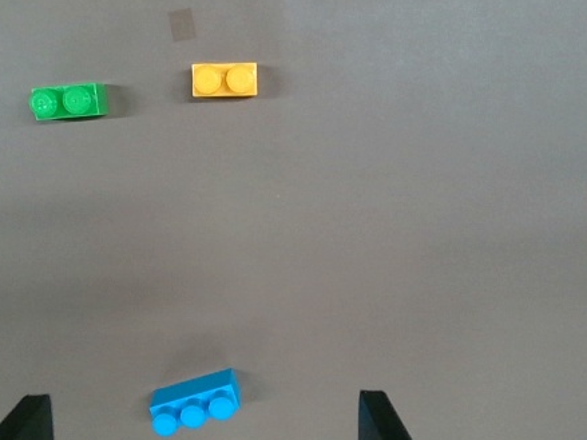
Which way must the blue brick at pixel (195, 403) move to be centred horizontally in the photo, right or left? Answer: Right.
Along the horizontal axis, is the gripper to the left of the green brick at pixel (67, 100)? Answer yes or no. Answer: No.
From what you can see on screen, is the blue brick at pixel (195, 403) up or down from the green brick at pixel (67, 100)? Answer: Down.
